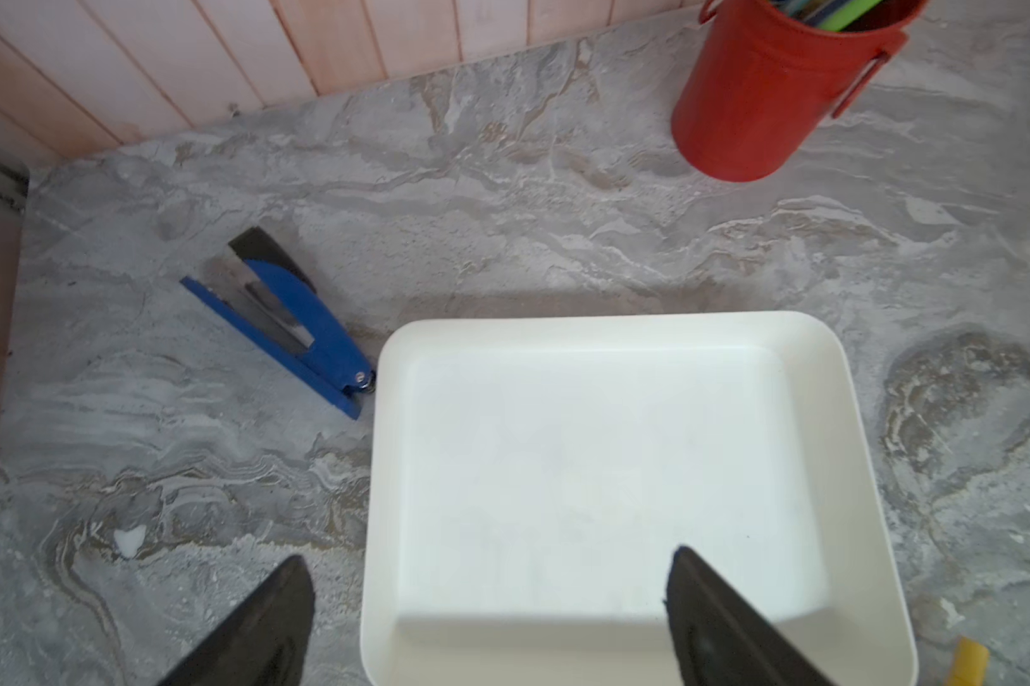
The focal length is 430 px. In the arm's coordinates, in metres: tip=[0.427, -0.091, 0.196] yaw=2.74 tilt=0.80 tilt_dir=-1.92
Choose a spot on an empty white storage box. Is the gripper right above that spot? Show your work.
Empty white storage box: pixel (604, 465)
Spot straight below the gripper: (508, 514)
Offset right in the picture ≈ 0.059 m
Offset up in the picture ≈ 0.026 m
Picture right, in the arm's axes = (cos(yaw), sin(yaw)) = (cos(2.74), sin(2.74)) = (-0.920, 0.391)
Picture up, in the arm's axes = (-sin(yaw), cos(yaw)) = (-0.391, -0.920)
Move = offset right × picture right + offset up × picture up = 0.059 × (-0.920, 0.391) + 0.026 × (-0.391, -0.920) = (-0.064, -0.001) m
Target = tip + move = (0.427, -0.091) + (-0.064, -0.001) = (0.363, -0.092) m
Length of the move = √((-0.064)² + (-0.001)²) = 0.064 m
Lined up (within 0.02 m)? 0.064 ≥ 0.02, so no
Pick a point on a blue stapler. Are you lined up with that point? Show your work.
Blue stapler: pixel (281, 320)
Spot straight below the gripper: (508, 514)
Offset right in the picture ≈ -0.149 m
Offset up in the picture ≈ 0.115 m
Picture right, in the arm's axes = (cos(yaw), sin(yaw)) = (cos(2.74), sin(2.74)) = (-0.920, 0.391)
Picture up, in the arm's axes = (-sin(yaw), cos(yaw)) = (-0.391, -0.920)
Move = offset right × picture right + offset up × picture up = -0.149 × (-0.920, 0.391) + 0.115 × (-0.391, -0.920) = (0.092, -0.164) m
Target = tip + move = (0.427, -0.091) + (0.092, -0.164) = (0.519, -0.255) m
Length of the move = √(0.092² + (-0.164)²) = 0.188 m
Lined up (within 0.02 m)? 0.188 ≥ 0.02, so no
